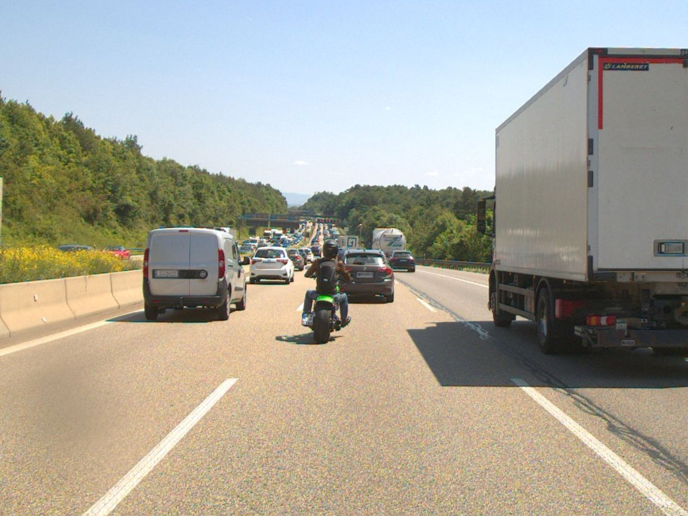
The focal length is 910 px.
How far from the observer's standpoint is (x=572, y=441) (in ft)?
24.3

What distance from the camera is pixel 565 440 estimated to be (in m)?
7.45

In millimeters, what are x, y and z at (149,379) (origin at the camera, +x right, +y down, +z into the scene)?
(-2289, 1372, 10922)

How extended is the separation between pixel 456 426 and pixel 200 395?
9.71 ft

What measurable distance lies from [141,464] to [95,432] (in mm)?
1303

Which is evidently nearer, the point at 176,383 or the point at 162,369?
the point at 176,383

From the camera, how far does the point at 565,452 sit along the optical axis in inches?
276

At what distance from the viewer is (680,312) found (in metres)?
12.4

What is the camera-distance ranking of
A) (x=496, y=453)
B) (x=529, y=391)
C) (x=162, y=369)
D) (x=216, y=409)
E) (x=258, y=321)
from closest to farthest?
(x=496, y=453)
(x=216, y=409)
(x=529, y=391)
(x=162, y=369)
(x=258, y=321)

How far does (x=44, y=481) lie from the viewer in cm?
611

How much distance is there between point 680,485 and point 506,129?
12.1 m

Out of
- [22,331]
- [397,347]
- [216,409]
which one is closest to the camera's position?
[216,409]

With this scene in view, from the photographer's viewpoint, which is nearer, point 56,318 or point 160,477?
point 160,477

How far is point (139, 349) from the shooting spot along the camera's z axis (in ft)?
46.3

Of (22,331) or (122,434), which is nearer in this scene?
(122,434)

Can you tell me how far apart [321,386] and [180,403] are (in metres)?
1.89

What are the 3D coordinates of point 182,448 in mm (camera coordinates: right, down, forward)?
(-1245, 1404, 7150)

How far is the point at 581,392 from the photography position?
32.8 feet

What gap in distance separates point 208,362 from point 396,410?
14.7 ft

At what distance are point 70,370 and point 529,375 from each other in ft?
19.0

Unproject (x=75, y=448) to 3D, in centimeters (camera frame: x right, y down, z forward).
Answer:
(-208, 141, 721)

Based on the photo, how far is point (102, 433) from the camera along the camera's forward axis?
768 centimetres

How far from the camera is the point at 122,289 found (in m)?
23.4
